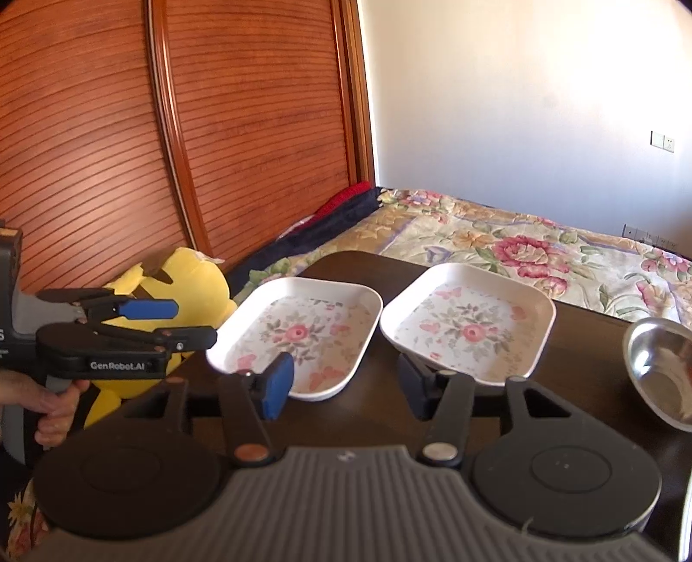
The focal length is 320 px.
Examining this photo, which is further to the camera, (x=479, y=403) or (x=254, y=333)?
(x=254, y=333)

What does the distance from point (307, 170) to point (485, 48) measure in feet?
4.42

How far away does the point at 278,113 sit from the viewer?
0.81m

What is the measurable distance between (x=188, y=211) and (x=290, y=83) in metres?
0.49

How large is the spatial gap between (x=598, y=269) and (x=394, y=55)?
1695 millimetres

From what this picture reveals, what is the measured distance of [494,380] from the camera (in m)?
0.22

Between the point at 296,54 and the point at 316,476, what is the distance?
1047 mm

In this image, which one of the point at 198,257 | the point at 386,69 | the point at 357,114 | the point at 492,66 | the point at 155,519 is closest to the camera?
the point at 155,519

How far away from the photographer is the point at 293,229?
3.193ft

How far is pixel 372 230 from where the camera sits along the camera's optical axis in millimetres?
986

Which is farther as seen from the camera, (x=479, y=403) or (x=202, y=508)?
(x=479, y=403)

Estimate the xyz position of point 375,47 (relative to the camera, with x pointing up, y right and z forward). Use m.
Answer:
(1.518, 0.163, 1.635)

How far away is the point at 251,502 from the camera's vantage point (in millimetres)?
42

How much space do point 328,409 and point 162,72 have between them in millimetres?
744

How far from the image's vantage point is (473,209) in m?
1.18

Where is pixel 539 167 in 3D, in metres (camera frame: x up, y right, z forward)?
(0.662, 1.078, 1.498)

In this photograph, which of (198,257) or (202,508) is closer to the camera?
(202,508)

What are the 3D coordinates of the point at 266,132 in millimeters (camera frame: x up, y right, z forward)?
(423, -235, 799)

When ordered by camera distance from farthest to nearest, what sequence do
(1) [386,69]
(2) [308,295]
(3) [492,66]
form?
1. (1) [386,69]
2. (3) [492,66]
3. (2) [308,295]

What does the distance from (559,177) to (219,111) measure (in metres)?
1.71

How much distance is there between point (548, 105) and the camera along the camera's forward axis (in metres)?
1.28

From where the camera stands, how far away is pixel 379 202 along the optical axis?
1.19 meters

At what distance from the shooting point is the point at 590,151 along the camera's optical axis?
1263mm
